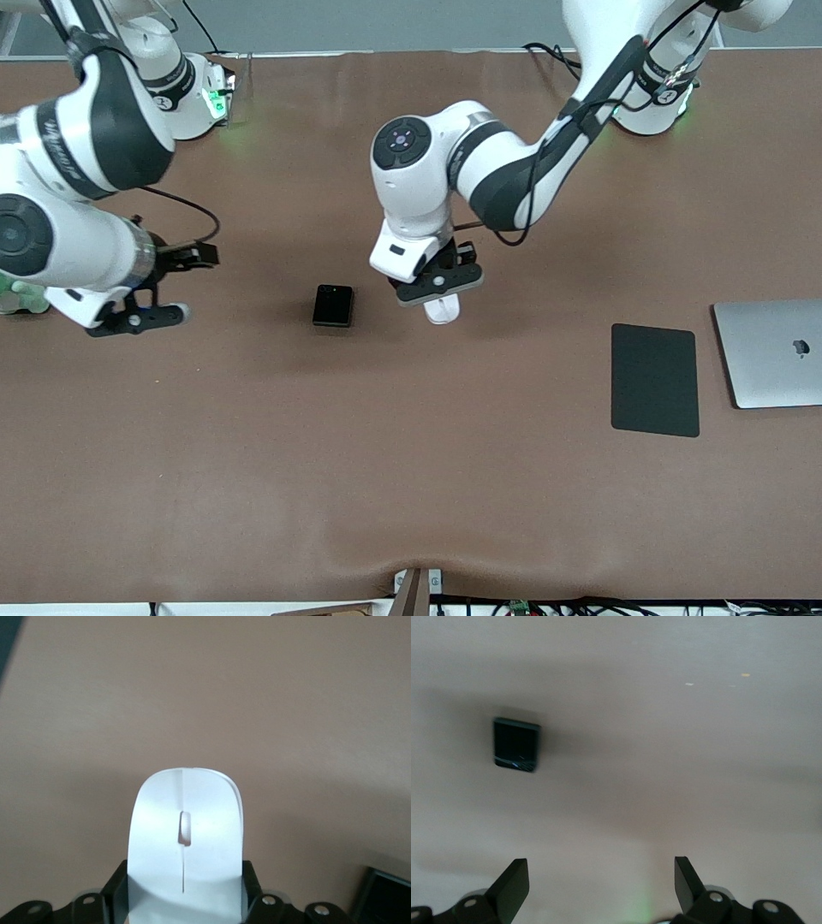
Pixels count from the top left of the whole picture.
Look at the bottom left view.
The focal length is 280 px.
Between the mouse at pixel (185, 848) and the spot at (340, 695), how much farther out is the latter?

18.6 centimeters

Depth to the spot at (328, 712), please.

32.2 centimeters

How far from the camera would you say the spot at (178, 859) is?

13.5 centimeters

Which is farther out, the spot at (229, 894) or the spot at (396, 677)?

the spot at (396, 677)

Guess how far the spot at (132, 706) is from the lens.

34.9 centimeters

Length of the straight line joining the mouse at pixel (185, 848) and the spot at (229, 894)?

3.2 centimeters

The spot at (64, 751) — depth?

35.8 centimeters

